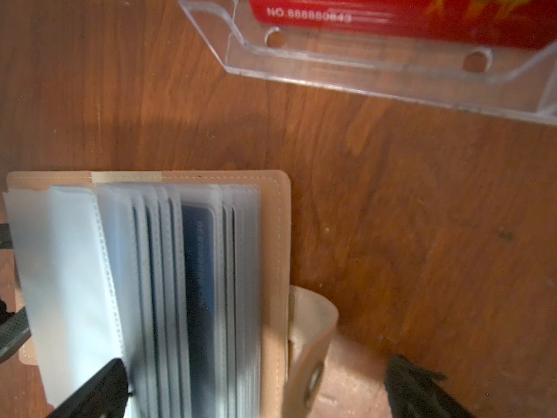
Operator: Is the beige card holder at pixel (290, 308) less than 4.2 cm away from the gripper tips or not? Answer yes or no.
Robot: yes
Operator: Tool tip moves 3 cm along its heading. Still short of the red VIP card at pixel (523, 21) afterwards? Answer yes or no.
Robot: no
Operator: does the tool need to go right to center on the red VIP card at pixel (523, 21)
Answer yes or no.
Robot: yes
